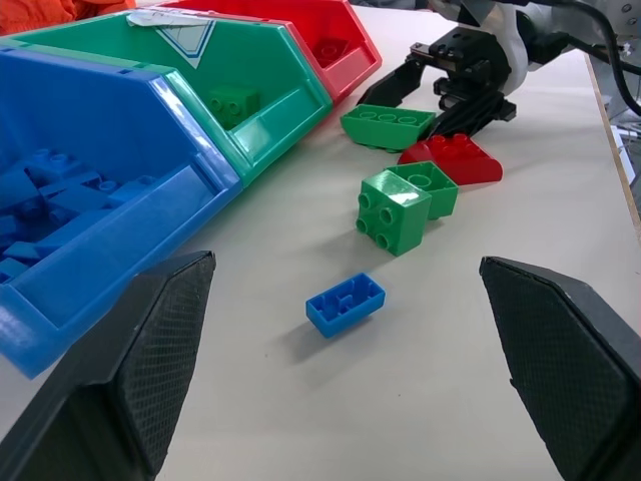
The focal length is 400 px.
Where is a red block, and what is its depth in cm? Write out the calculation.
Position in the image: (457, 155)
Endpoints: (416, 143), (502, 174)
Span in the image = sqrt((502 - 416)^2 + (174 - 143)^2) = 91 px
Real span ≈ 5.9 cm
Distance from the camera = focal length * real span / span in the image = 400 * 5.9 / 91 = 25.9 cm
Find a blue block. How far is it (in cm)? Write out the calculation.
Position in the image: (348, 303)
Endpoints: (313, 322), (380, 286)
Span in the image = sqrt((380 - 313)^2 + (322 - 286)^2) = 76 px
Real span ≈ 3.3 cm
Distance from the camera = focal length * real span / span in the image = 400 * 3.3 / 76 = 17.4 cm
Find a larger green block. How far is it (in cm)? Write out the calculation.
Position in the image: (395, 207)
Endpoints: (382, 247), (400, 177)
Span in the image = sqrt((400 - 382)^2 + (247 - 177)^2) = 72 px
Real span ≈ 3.8 cm
Distance from the camera = focal length * real span / span in the image = 400 * 3.8 / 72 = 21.1 cm
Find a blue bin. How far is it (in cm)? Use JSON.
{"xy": [63, 298], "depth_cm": 13.9}
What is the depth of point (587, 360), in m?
0.064
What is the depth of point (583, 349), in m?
0.065
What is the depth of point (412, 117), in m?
0.277
